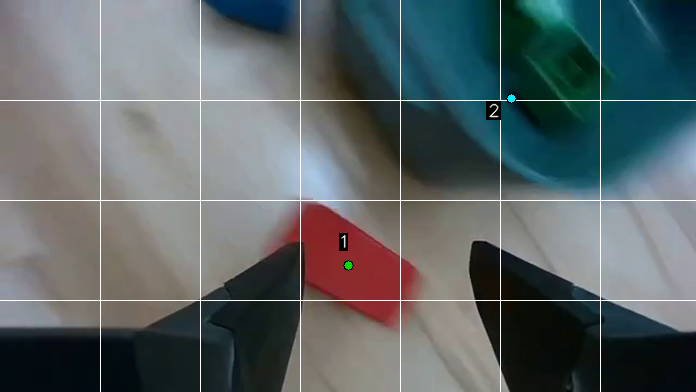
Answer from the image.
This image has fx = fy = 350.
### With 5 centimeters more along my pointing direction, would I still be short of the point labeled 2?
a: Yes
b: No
a

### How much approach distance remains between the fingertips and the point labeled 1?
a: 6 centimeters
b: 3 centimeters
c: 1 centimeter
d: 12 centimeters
b

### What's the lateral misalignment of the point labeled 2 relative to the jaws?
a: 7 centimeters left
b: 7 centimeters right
b

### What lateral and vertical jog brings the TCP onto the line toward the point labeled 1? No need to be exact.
1 centimeter left, 2 centimeters down

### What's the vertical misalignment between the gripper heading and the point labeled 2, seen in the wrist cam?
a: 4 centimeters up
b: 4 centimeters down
a

